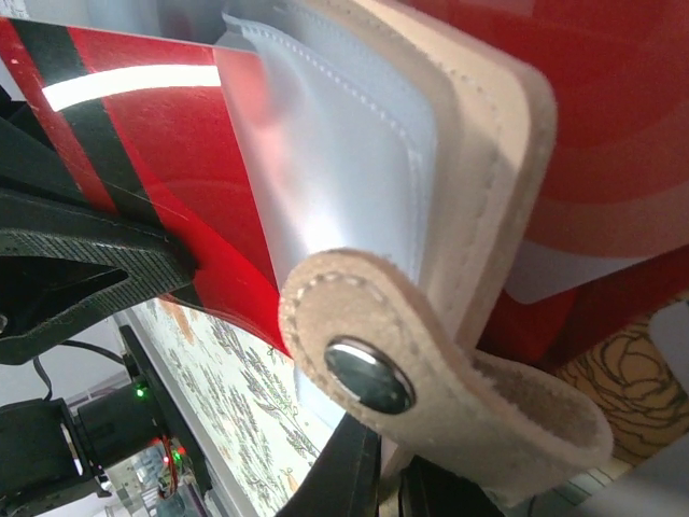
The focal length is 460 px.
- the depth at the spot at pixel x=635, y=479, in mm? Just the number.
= 56
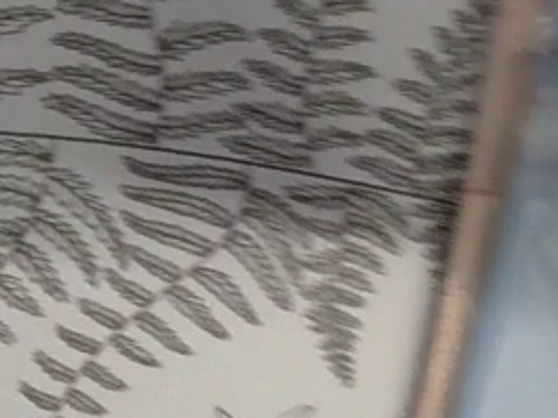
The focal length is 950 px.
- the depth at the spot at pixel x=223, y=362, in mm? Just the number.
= 131
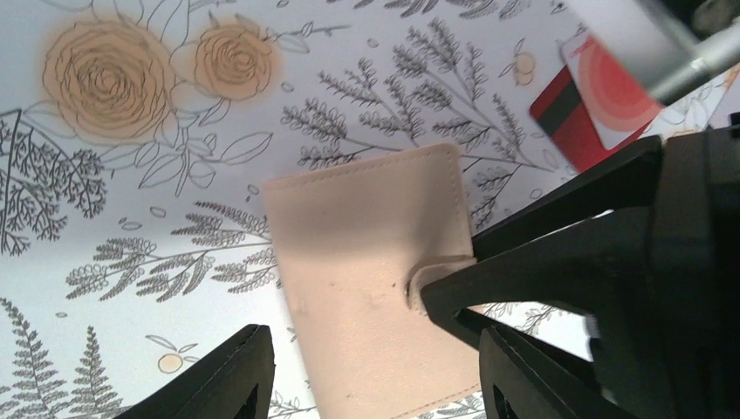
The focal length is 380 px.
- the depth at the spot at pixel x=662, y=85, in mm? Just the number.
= 73
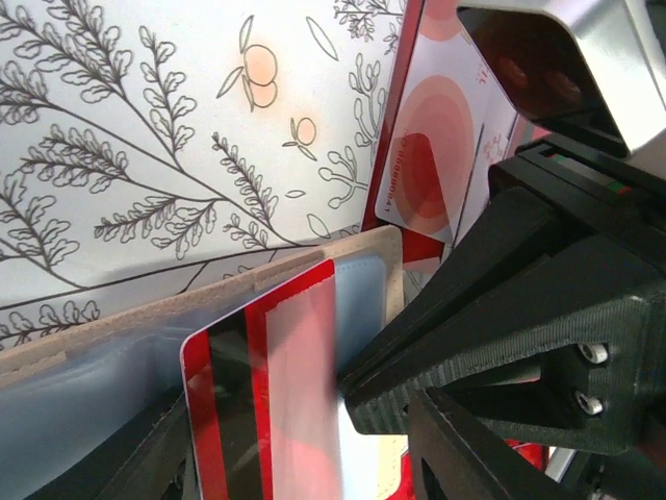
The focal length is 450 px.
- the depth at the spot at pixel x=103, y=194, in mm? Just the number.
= 79
